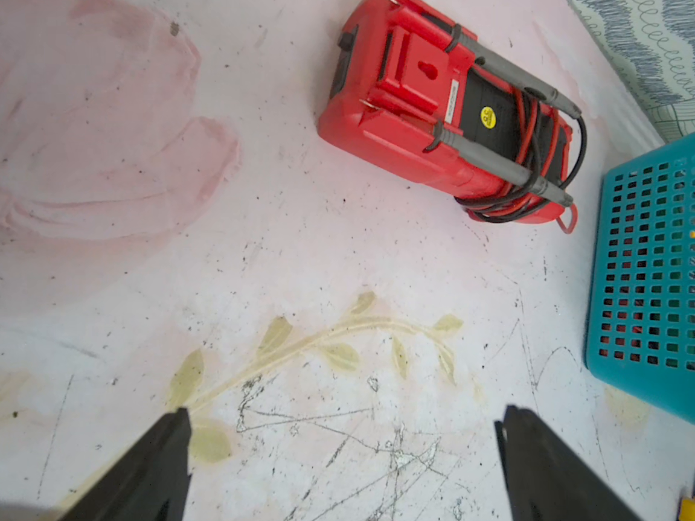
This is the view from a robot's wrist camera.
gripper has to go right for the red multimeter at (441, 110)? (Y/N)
Y
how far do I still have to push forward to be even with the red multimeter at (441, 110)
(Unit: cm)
I'd say 16.1 cm.
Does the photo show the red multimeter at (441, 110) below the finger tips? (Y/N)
N.
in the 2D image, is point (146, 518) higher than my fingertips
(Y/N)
N.
